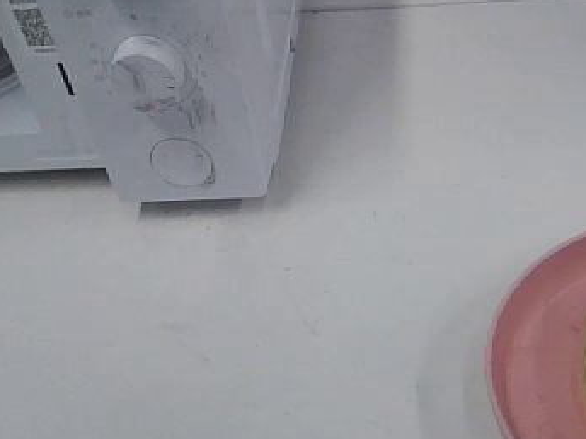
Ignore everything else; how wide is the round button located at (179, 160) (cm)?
3.6 centimeters
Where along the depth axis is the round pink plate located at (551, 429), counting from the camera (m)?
0.414 meters
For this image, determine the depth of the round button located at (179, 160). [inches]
19.6 inches
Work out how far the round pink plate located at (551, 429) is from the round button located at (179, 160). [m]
0.264 meters
